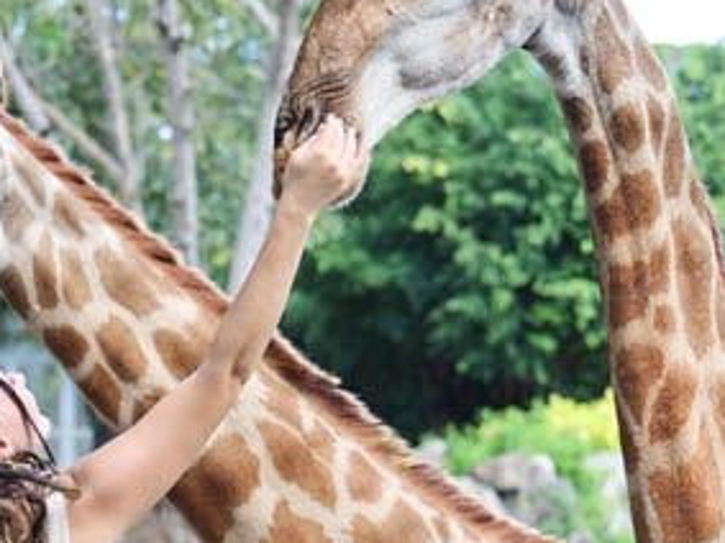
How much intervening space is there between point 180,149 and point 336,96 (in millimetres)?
8113

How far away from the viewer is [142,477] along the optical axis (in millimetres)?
2836

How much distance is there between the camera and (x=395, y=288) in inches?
995

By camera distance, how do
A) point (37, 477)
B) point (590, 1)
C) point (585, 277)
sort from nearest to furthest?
point (37, 477), point (590, 1), point (585, 277)

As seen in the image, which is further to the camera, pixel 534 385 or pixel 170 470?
pixel 534 385

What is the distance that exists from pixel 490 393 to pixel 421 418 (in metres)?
0.95

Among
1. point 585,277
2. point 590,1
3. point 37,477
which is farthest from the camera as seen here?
point 585,277

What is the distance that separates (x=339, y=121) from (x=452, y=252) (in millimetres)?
21426

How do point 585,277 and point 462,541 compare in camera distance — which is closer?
point 462,541

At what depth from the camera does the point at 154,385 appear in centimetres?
417

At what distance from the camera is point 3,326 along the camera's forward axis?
23490 millimetres

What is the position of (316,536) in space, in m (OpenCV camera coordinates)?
(-0.08, 0.49, 4.05)

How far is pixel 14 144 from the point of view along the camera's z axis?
447cm

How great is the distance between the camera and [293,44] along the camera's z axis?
12.0m

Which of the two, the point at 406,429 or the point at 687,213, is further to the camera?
the point at 406,429

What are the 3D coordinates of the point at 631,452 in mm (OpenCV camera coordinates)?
(446, 302, 3714)

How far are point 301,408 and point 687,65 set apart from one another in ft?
71.5

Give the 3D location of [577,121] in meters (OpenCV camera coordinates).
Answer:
(0.36, -0.25, 3.81)

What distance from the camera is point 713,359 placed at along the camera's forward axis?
382 centimetres

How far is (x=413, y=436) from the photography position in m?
26.8

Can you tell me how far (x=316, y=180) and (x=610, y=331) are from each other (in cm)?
93

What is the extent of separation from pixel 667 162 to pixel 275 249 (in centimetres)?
121

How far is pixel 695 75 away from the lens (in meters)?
25.6
